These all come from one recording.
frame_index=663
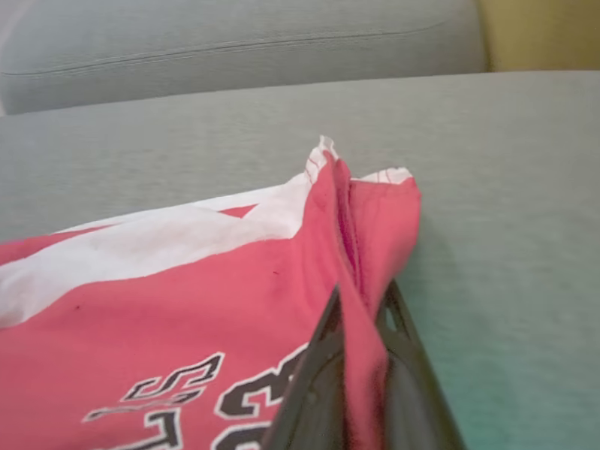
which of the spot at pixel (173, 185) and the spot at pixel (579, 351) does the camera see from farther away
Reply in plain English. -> The spot at pixel (173, 185) is further away.
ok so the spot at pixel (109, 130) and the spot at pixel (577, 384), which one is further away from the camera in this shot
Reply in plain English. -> The spot at pixel (109, 130) is more distant.
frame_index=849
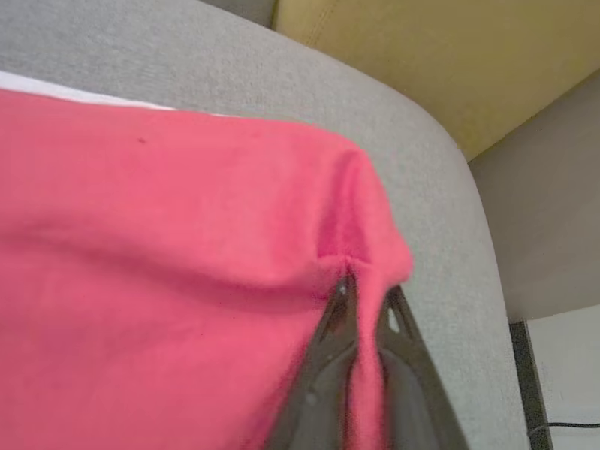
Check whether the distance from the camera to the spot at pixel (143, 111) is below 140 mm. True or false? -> False.
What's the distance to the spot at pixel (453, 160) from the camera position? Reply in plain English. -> 310 mm.
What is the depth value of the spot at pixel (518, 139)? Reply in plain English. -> I'd say 448 mm.
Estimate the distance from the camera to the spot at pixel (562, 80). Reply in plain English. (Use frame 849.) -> Looks like 345 mm.
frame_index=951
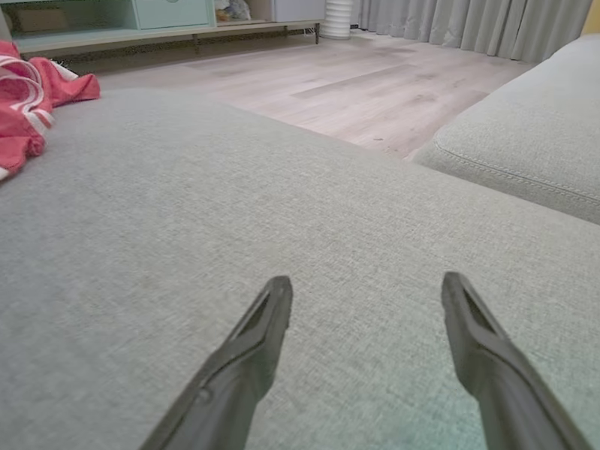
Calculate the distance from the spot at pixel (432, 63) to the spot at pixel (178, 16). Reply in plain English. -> I'd say 1636 mm.
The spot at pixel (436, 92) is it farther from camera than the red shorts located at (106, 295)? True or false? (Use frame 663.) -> True.
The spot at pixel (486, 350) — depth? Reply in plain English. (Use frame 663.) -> It's about 135 mm away.
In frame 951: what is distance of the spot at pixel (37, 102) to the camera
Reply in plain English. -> About 363 mm.
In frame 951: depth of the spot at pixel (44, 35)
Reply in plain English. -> Somewhere near 1801 mm.
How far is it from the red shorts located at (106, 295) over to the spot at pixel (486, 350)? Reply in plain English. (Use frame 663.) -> approx 147 mm
